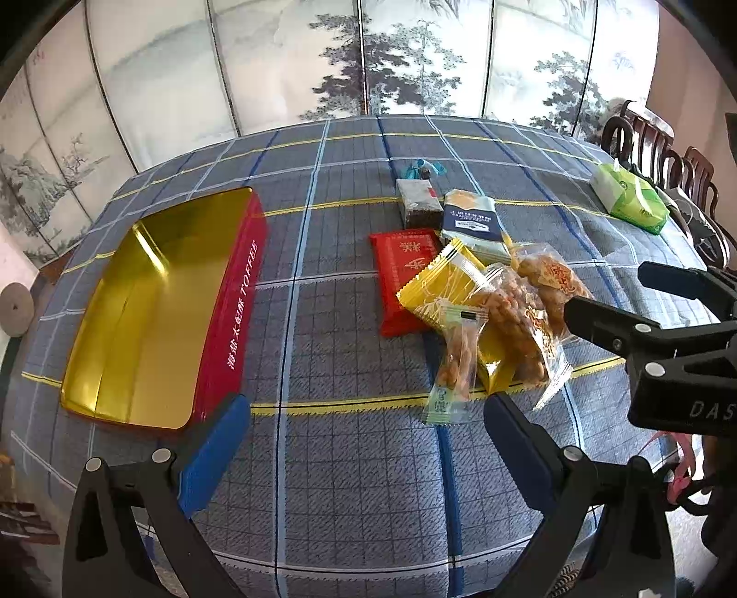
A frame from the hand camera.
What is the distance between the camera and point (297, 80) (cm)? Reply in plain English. Relative to the camera, point (297, 80) sits at a depth of 70.9 cm.
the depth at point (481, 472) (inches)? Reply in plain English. In this image, the depth of point (481, 472) is roughly 5.5 in.
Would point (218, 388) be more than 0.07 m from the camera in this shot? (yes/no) yes
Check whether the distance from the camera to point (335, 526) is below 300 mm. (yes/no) yes
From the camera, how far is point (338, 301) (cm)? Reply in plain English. From where the picture was taken, point (338, 301) is about 22.2 cm away.
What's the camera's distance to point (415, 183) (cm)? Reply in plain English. The camera sees point (415, 183) at a depth of 27.1 cm.
